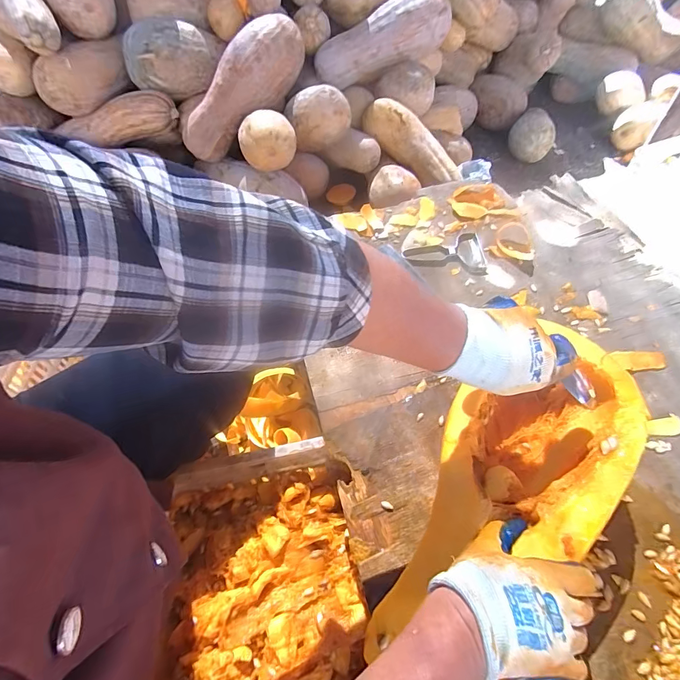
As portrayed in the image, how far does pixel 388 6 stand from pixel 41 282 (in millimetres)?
1463

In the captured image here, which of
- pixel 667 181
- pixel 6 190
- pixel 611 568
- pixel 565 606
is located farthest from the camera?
pixel 667 181

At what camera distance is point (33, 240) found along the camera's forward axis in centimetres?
14.0

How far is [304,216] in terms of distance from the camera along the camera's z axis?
26.7 cm

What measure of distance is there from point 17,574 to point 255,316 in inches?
5.93

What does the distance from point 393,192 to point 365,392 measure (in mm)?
779

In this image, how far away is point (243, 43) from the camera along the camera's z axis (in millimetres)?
1033

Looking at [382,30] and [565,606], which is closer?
[565,606]

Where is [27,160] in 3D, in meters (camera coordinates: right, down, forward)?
(-0.120, -0.069, 0.146)

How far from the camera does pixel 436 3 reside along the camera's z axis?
3.768 ft

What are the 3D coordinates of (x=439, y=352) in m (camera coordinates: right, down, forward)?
(0.085, 0.010, 0.324)

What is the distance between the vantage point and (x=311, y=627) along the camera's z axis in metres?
0.46

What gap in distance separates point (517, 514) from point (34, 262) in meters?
0.44

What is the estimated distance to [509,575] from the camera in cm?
31.3

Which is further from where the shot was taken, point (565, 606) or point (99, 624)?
point (565, 606)

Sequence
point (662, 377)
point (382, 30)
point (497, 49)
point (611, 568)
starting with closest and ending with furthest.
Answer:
point (611, 568)
point (662, 377)
point (382, 30)
point (497, 49)

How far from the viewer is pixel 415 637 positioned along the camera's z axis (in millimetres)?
286

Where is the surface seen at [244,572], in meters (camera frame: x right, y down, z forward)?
(-0.121, 0.293, 0.481)

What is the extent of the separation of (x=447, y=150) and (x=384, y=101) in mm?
256

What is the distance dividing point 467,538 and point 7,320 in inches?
15.77

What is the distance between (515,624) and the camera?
0.977 ft

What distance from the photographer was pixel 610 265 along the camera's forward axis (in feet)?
2.17

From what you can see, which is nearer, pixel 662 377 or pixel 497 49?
pixel 662 377
